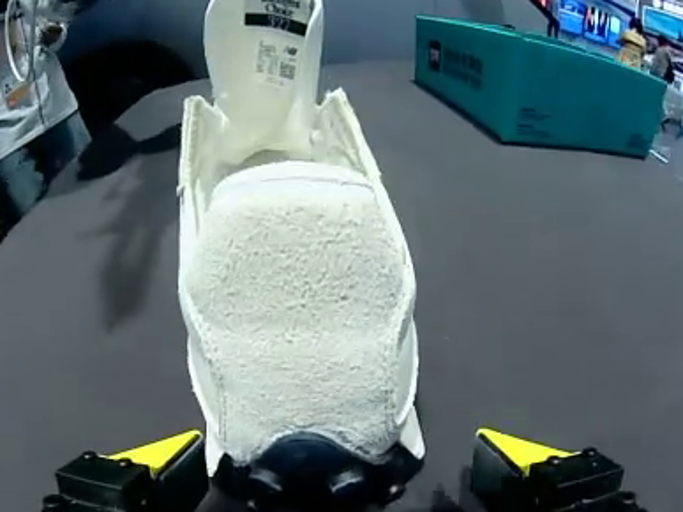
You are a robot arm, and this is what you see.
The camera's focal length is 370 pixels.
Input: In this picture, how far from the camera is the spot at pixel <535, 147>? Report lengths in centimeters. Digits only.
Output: 42.5
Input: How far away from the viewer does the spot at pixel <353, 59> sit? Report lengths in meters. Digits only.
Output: 2.391
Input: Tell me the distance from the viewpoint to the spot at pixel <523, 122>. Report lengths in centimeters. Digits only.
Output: 40.2
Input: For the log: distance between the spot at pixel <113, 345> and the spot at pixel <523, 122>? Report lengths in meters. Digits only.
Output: 0.470
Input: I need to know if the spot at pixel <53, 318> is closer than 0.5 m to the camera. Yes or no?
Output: yes
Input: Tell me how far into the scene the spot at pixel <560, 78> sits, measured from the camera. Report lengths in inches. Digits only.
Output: 14.3
